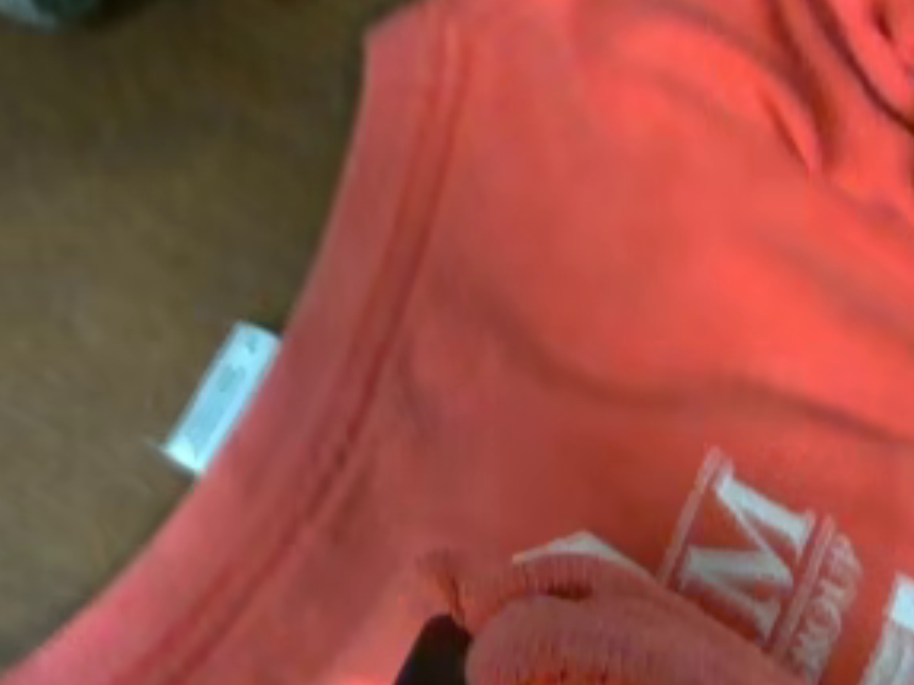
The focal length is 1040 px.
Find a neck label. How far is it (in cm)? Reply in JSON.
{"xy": [221, 396], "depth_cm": 23.0}
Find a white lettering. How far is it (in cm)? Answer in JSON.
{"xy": [775, 587], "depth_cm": 23.0}
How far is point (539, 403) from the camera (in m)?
0.237
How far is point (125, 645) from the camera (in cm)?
21.0
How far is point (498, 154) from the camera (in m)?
0.253
